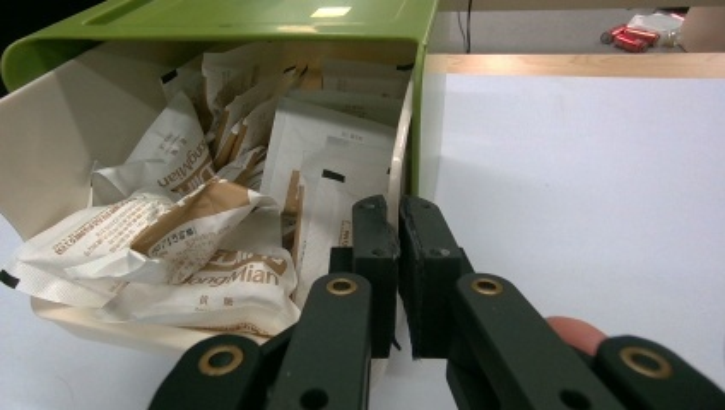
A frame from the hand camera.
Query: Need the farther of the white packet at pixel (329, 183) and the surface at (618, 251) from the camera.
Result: surface at (618, 251)
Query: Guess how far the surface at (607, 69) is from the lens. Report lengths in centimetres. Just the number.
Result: 36.4
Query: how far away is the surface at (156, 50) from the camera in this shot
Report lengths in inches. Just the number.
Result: 6.6
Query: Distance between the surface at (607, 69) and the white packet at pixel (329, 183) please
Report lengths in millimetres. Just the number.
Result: 352
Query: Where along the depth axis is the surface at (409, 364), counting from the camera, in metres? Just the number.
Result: 0.164
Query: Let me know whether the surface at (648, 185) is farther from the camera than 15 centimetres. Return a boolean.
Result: True
